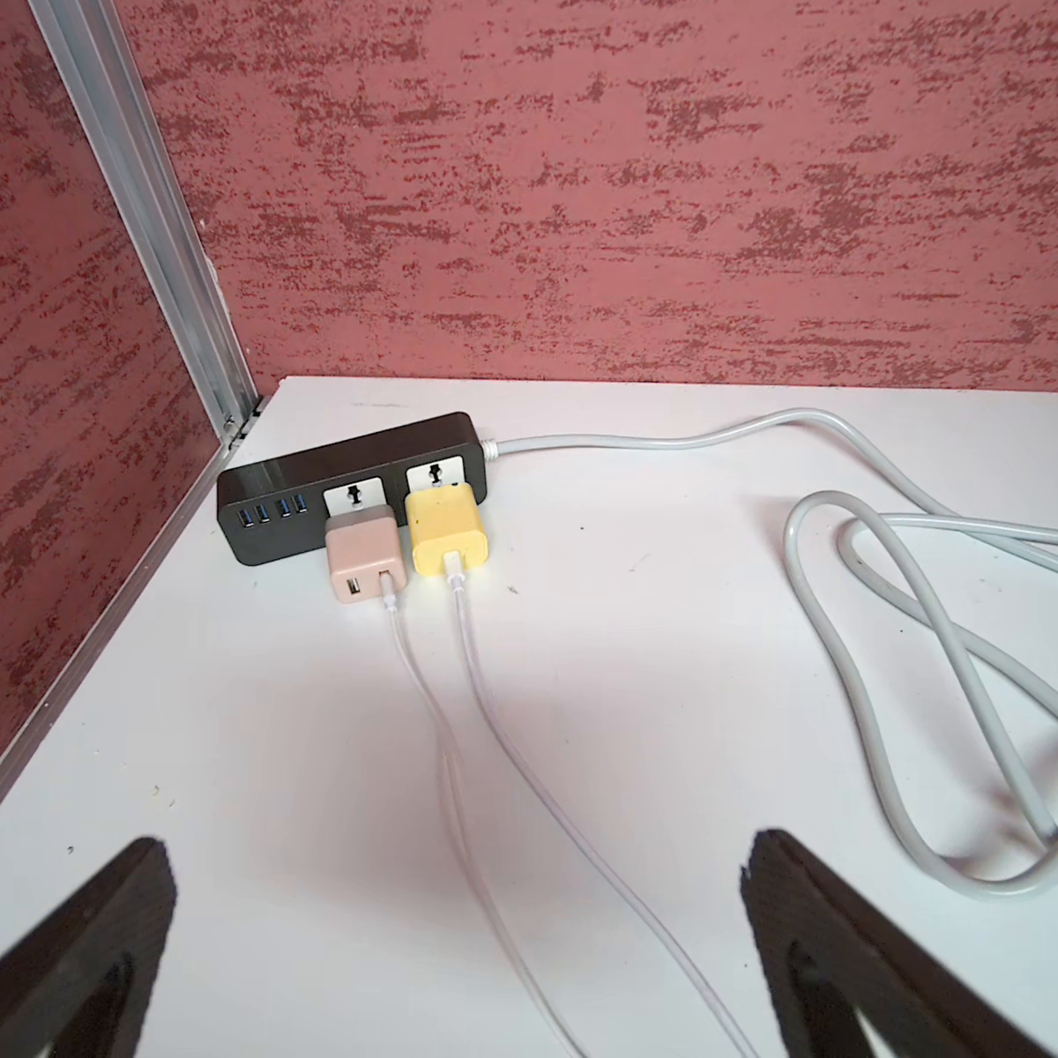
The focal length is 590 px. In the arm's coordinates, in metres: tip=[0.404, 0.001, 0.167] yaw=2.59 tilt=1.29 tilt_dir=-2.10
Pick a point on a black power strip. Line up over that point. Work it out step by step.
Black power strip: pixel (353, 488)
Spot straight below the gripper: (496, 1039)
Offset right in the image ~ -0.070 m
Offset up in the image ~ 0.233 m
Image right, in the arm's axes = (cos(yaw), sin(yaw)) = (cos(2.59), sin(2.59)) = (-0.852, 0.524)
Image up, in the arm's axes = (-sin(yaw), cos(yaw)) = (-0.524, -0.852)
Move = offset right * image right + offset up * image up = -0.070 * (-0.852, 0.524) + 0.233 * (-0.524, -0.852) = (-0.062, -0.235) m
New position = tip + move = (0.404, 0.001) + (-0.062, -0.235) = (0.342, -0.234) m
Distance to move = sqrt((-0.062)**2 + (-0.235)**2) = 0.243 m
Lined up to begin with (within 0.02 m)? 0.243 >= 0.02, so no
